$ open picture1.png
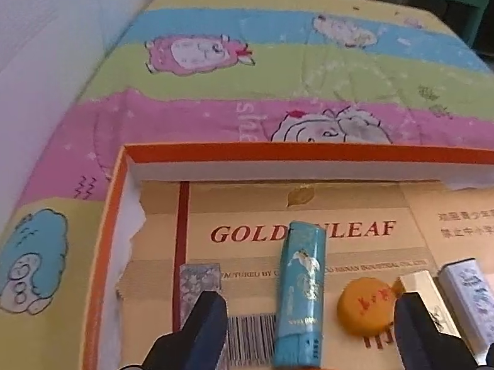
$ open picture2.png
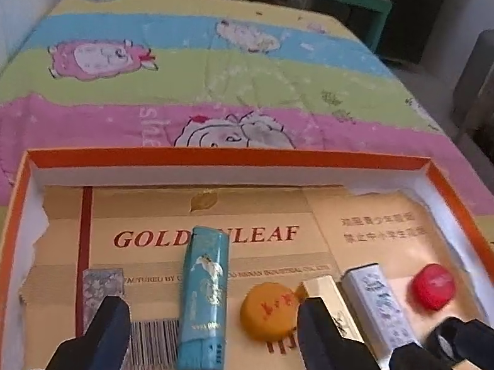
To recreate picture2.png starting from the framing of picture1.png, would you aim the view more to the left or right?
Right
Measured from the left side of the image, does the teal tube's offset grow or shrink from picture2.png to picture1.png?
Grow
